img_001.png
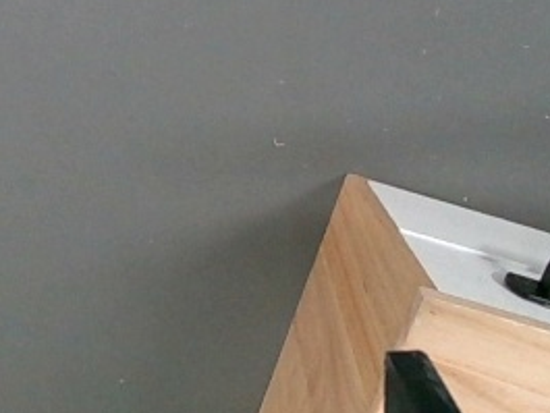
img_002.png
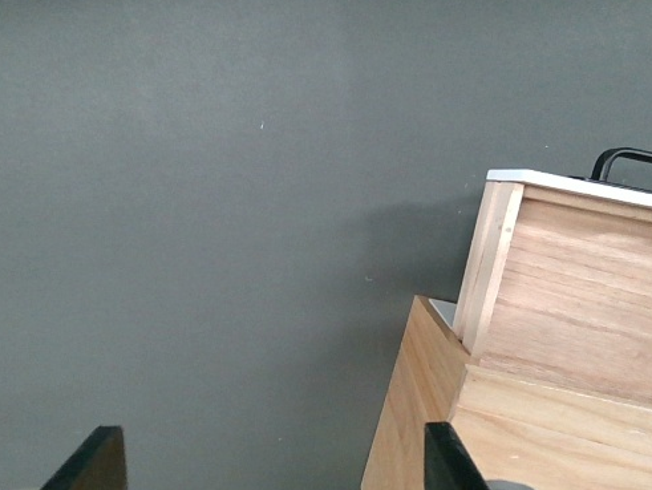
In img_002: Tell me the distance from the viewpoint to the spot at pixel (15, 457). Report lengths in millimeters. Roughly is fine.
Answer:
613 mm
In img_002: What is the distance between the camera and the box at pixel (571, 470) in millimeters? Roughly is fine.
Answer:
391 mm
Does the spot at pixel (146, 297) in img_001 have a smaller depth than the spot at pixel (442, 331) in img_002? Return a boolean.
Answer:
False
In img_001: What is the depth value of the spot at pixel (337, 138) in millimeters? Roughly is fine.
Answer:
596 mm
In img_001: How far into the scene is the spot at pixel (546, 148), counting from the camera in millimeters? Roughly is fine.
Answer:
613 mm
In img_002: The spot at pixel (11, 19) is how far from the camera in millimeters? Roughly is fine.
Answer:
530 mm
